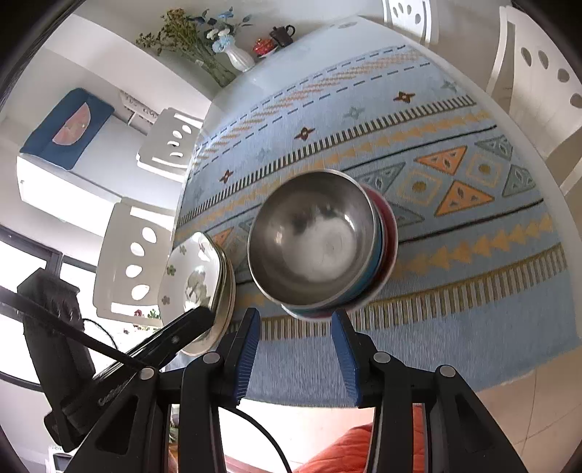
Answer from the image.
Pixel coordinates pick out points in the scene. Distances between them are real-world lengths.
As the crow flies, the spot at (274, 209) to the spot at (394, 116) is 0.261 meters.
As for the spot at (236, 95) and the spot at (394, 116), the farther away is the spot at (236, 95).
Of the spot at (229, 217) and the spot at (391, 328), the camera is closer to the spot at (391, 328).
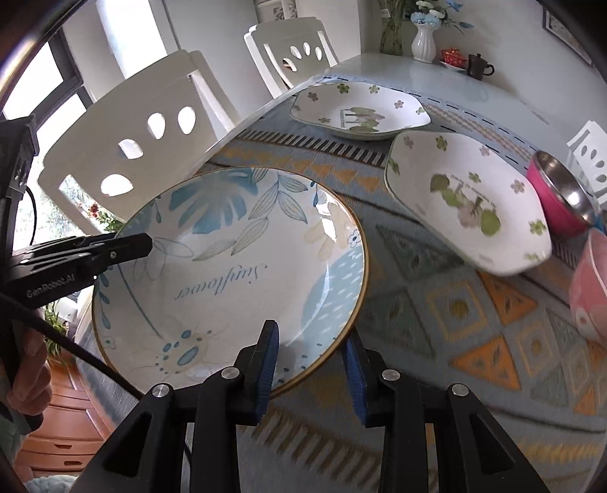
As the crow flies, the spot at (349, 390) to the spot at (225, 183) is 0.190 meters.
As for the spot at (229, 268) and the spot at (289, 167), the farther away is the spot at (289, 167).
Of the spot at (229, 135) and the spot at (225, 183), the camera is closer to the spot at (225, 183).
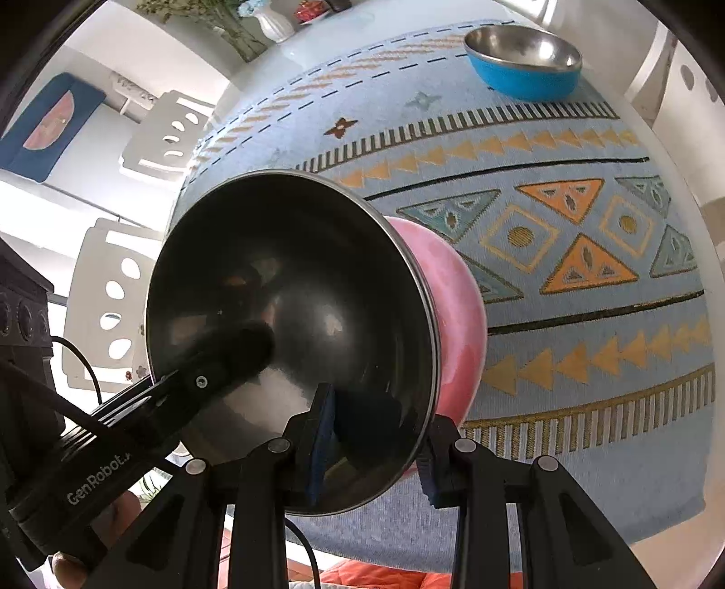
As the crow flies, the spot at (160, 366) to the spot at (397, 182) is 0.222 meters.
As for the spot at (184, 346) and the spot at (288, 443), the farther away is the spot at (184, 346).
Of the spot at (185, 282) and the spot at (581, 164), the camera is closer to the spot at (185, 282).
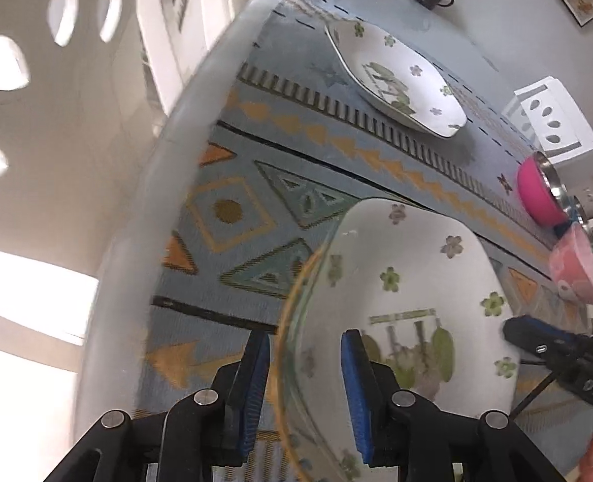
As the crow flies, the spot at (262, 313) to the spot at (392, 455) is 0.117 meters.
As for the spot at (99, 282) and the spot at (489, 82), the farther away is the spot at (489, 82).
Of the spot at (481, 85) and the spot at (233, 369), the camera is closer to the spot at (233, 369).
